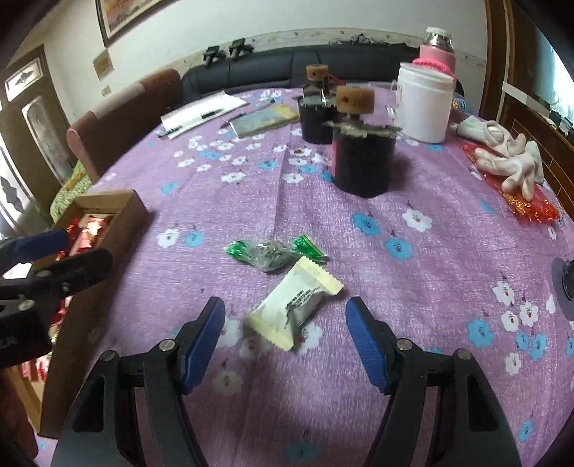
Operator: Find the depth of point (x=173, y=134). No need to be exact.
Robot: 38 centimetres
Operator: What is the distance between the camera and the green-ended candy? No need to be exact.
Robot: 15 centimetres
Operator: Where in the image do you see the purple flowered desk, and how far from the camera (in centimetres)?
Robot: (x=448, y=259), 14 centimetres
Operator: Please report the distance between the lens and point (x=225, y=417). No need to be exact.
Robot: 10 centimetres
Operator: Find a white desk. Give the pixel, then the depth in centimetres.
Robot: There isn't a white desk in this view.
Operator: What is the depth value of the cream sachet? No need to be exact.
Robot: 12 centimetres
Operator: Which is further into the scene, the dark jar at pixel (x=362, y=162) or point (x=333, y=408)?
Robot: the dark jar at pixel (x=362, y=162)
